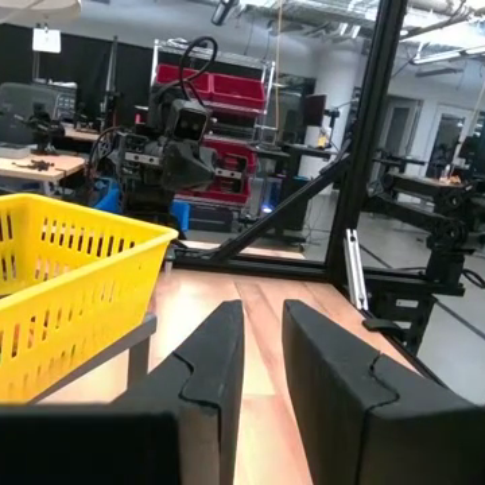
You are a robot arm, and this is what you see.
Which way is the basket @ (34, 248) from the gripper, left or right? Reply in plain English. To center on the basket @ (34, 248), the arm must translate left.
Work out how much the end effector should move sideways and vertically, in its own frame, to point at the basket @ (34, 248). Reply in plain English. The sideways and vertical offset from the gripper's axis to the basket @ (34, 248) is 13.0 centimeters left and 3.9 centimeters down.
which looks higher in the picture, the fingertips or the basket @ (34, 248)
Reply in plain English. In the picture, the basket @ (34, 248) appears higher than the fingertips.
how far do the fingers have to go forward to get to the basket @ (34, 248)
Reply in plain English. The approach-axis offset between the TCP and the basket @ (34, 248) is 15.8 centimeters.
